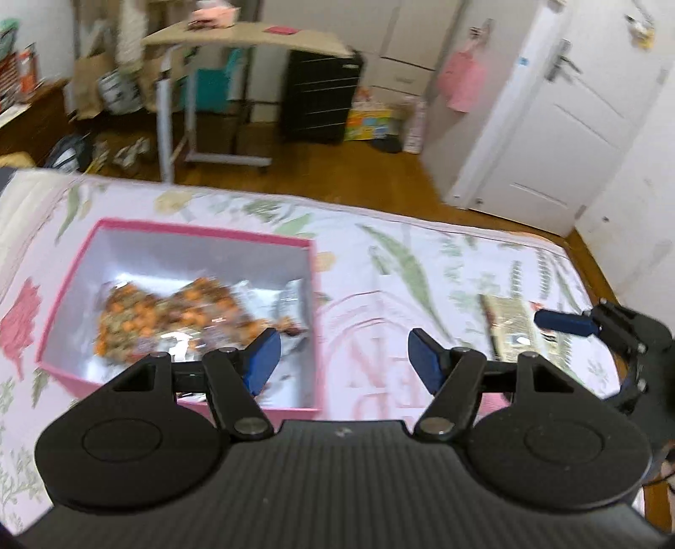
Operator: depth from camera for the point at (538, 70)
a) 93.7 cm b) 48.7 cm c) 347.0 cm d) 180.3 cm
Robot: a
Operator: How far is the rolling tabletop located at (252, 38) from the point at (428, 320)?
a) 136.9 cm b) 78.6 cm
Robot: b
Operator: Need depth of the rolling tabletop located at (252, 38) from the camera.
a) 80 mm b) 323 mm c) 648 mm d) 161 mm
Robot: c
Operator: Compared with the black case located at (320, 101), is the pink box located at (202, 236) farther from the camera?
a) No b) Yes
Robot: a
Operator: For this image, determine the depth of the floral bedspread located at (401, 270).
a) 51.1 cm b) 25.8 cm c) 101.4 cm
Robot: a
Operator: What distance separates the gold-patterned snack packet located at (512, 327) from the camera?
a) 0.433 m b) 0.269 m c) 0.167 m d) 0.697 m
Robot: a
